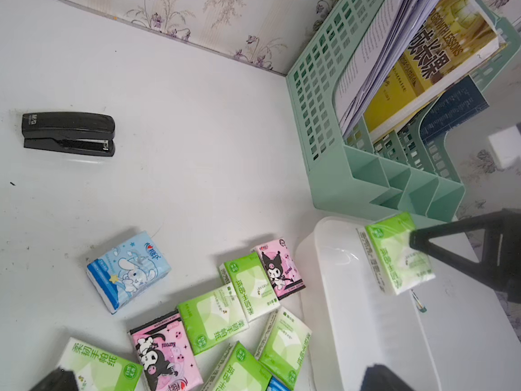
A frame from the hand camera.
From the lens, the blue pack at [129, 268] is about 12.9 inches away.
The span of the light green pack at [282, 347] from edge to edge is 2.3 inches.
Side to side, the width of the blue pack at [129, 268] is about 2.9 inches.
